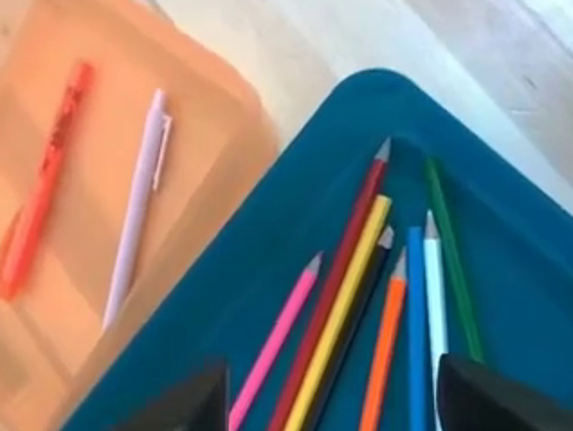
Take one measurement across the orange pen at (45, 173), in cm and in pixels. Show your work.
Real size ≈ 14.0 cm
Edges: (0, 296), (86, 64)
Size in pixels = √((86 - 0)² + (296 - 64)²) = 247 px
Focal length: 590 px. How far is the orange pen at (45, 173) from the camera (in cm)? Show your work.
Distance from the camera = focal length · real size / size in pixels = 590 · 14.0 / 247 = 33.4 cm
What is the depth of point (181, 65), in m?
0.30
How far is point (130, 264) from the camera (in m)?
0.31
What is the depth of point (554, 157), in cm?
25.0
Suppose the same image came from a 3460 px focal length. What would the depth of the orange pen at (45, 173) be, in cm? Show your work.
Distance from the camera = focal length · real size / size in pixels = 3460 · 14.0 / 247 = 196.1 cm
